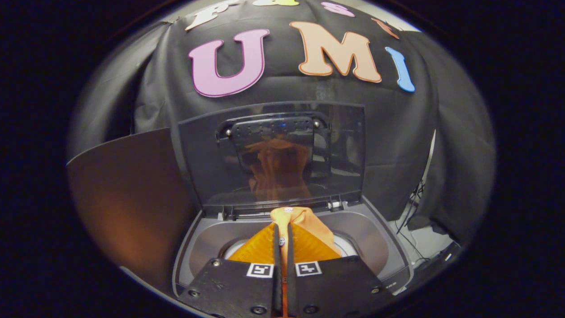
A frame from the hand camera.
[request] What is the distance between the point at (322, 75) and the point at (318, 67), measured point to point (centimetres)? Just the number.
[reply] 3.3
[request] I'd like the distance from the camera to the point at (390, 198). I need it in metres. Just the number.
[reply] 0.601
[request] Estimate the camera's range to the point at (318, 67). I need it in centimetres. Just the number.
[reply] 34.3
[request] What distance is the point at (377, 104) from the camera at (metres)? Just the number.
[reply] 0.416
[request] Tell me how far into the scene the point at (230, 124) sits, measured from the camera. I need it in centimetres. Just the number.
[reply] 21.6
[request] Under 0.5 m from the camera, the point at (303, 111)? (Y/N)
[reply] Y
